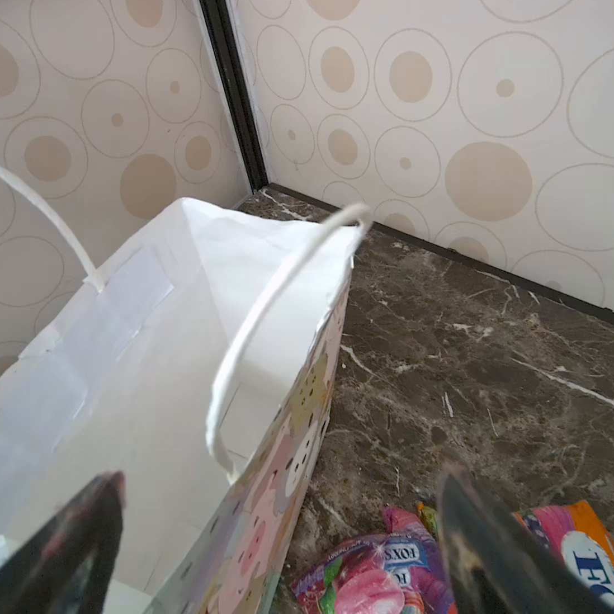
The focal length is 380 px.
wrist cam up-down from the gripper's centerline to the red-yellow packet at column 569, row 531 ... 0.21 m down
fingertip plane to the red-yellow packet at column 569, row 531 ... 0.11 m
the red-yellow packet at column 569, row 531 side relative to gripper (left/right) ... right
